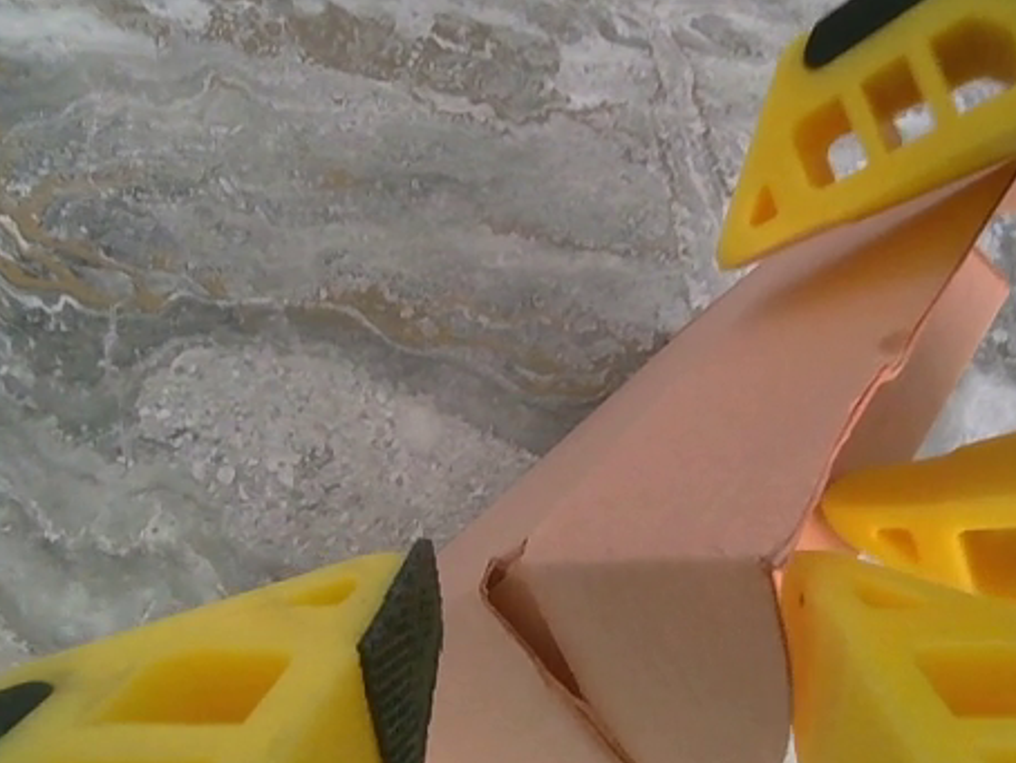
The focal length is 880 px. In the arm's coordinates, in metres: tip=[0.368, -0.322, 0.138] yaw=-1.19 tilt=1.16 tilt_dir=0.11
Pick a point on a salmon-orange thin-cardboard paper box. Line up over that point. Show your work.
Salmon-orange thin-cardboard paper box: pixel (616, 661)
Spot straight below the gripper: (602, 600)
Error right in the image ≈ 0.008 m
Error up in the image ≈ -0.003 m
Image right, in the arm's axes = (cos(yaw), sin(yaw)) = (cos(-1.19), sin(-1.19)) = (0.372, -0.928)
Image up, in the arm's axes = (-sin(yaw), cos(yaw)) = (0.928, 0.372)
Move = error right · image right + error up · image up = 0.008 · (0.372, -0.928) + (-0.003) · (0.928, 0.372) = (0.000, -0.009) m
Target = tip + move = (0.368, -0.322) + (0.000, -0.009) = (0.368, -0.331) m
Distance to move = √(0.000² + (-0.009)²) = 0.009 m
Lined up before moving (within 0.02 m)? 0.009 < 0.02, so yes
